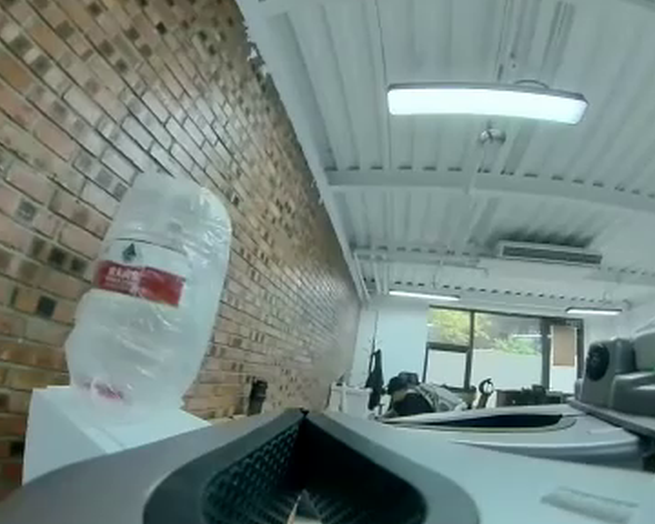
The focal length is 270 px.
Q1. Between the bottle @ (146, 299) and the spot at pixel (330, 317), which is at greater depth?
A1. The spot at pixel (330, 317)

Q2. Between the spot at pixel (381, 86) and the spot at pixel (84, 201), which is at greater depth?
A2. The spot at pixel (381, 86)

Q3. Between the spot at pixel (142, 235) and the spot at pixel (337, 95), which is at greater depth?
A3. The spot at pixel (337, 95)

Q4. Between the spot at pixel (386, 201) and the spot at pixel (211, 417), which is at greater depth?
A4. The spot at pixel (386, 201)

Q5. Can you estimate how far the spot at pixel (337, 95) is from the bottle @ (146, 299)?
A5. 2.08m

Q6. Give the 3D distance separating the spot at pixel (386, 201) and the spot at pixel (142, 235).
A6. 2.90m

